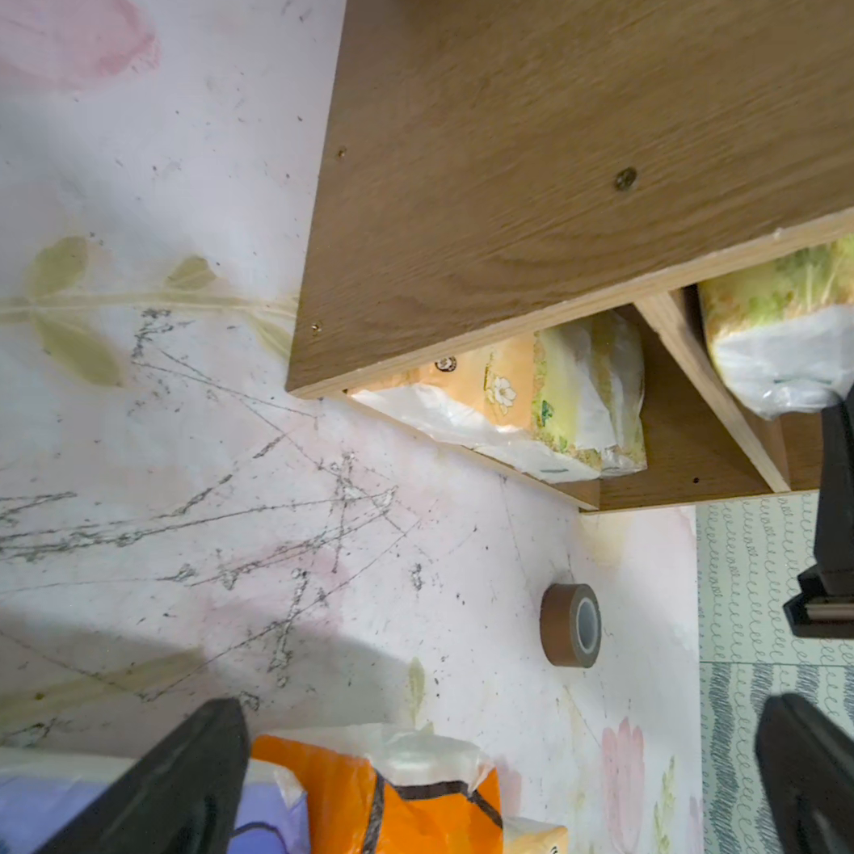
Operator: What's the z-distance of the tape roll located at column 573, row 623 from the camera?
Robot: about 39.8 cm
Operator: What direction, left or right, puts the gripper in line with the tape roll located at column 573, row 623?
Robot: right
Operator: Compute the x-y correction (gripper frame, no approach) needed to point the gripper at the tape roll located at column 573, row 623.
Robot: right 5.2 cm and down 21.6 cm
